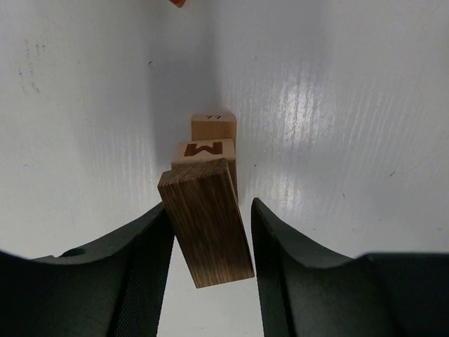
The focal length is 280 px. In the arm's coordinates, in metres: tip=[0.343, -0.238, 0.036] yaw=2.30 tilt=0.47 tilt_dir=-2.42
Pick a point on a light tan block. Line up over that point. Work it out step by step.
Light tan block: pixel (208, 126)
Spot straight below the gripper: (212, 202)
Offset right in the picture ~ -0.003 m
Offset up in the picture ~ 0.037 m
Picture right, in the arm's axes = (cos(yaw), sin(yaw)) = (cos(2.30), sin(2.30)) = (-0.666, 0.746)
Picture up, in the arm's axes = (-sin(yaw), cos(yaw)) = (-0.746, -0.666)
Move = offset right * picture right + offset up * picture up = -0.003 * (-0.666, 0.746) + 0.037 * (-0.746, -0.666) = (-0.026, -0.027) m
New position = tip + move = (0.343, -0.238) + (-0.026, -0.027) = (0.317, -0.265) m
Distance to move = sqrt((-0.026)**2 + (-0.027)**2) = 0.037 m
Lined up already (within 0.02 m)? 0.037 >= 0.02, so no
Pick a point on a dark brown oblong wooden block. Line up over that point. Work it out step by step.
Dark brown oblong wooden block: pixel (197, 192)
Spot straight below the gripper: (212, 202)
Offset right in the picture ~ -0.006 m
Offset up in the picture ~ 0.022 m
Picture right, in the arm's axes = (cos(yaw), sin(yaw)) = (cos(2.30), sin(2.30)) = (-0.666, 0.746)
Picture up, in the arm's axes = (-sin(yaw), cos(yaw)) = (-0.746, -0.666)
Move = offset right * picture right + offset up * picture up = -0.006 * (-0.666, 0.746) + 0.022 * (-0.746, -0.666) = (-0.012, -0.019) m
New position = tip + move = (0.343, -0.238) + (-0.012, -0.019) = (0.331, -0.257) m
Distance to move = sqrt((-0.012)**2 + (-0.019)**2) = 0.022 m
Lined up already (within 0.02 m)? 0.022 >= 0.02, so no
